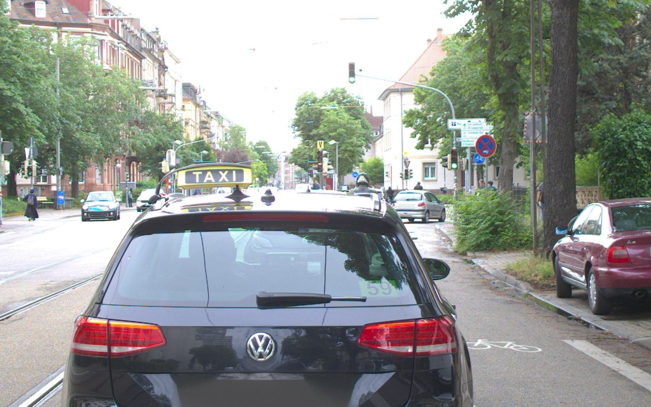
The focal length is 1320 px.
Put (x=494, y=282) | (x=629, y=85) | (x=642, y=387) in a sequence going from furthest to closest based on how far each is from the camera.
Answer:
(x=629, y=85)
(x=494, y=282)
(x=642, y=387)

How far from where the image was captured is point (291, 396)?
499 cm

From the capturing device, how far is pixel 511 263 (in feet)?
88.2

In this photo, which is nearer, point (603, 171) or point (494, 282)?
point (494, 282)

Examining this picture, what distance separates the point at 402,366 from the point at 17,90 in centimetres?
6964

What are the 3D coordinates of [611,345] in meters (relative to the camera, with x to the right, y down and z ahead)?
(2.89, 1.43, 13.41)

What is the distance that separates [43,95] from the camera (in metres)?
79.2

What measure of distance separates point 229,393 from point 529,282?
1665 centimetres

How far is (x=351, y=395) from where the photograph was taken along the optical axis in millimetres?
5041

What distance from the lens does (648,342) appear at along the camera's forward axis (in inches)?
531

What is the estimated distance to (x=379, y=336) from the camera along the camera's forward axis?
5150mm

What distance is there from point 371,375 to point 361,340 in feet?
0.46

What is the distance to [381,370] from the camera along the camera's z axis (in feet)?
16.3

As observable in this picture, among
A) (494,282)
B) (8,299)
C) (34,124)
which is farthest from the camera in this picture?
(34,124)

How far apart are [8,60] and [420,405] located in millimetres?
72318

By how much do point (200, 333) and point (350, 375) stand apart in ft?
1.95

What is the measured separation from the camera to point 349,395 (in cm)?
498

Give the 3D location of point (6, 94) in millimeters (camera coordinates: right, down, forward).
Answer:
(-19000, -6480, 78816)

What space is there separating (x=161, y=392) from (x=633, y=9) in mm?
29073

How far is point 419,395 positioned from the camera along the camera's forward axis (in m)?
5.12

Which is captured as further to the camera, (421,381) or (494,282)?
(494,282)

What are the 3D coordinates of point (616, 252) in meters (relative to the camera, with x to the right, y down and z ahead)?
(3.51, 0.59, 16.03)

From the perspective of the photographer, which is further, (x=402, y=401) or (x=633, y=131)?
(x=633, y=131)
